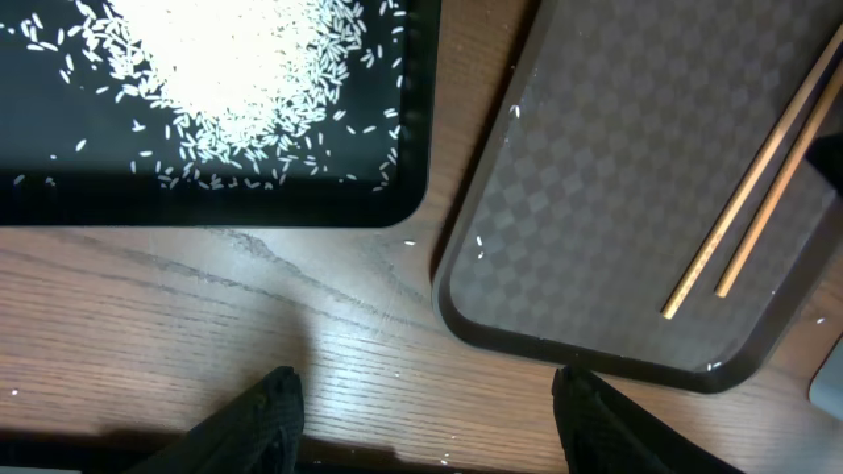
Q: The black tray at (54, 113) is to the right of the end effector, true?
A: no
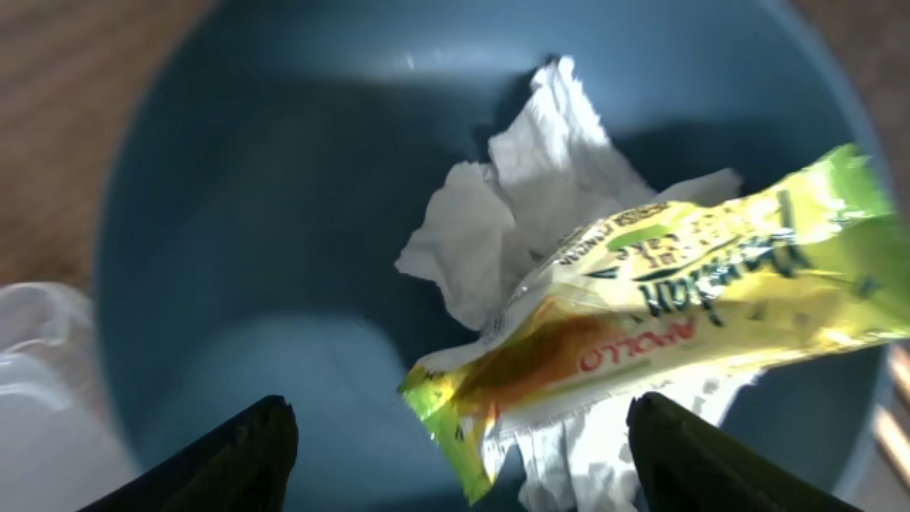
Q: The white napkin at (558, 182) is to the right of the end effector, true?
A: yes
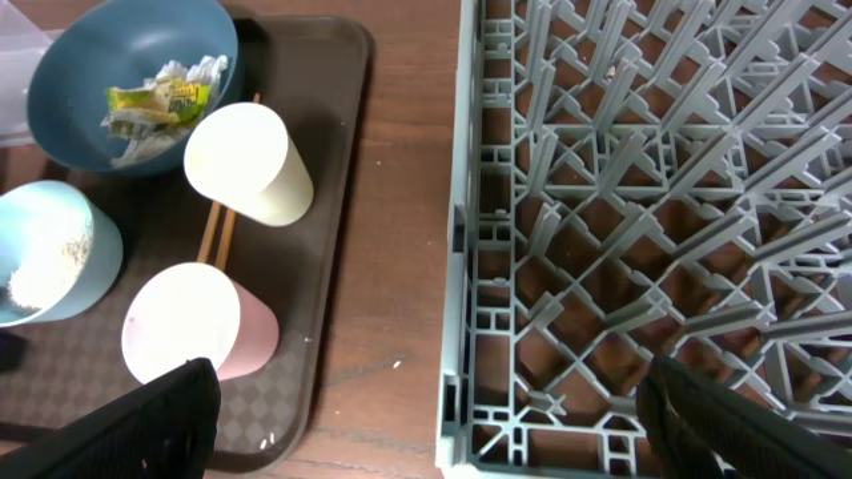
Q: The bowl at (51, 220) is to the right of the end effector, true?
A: no
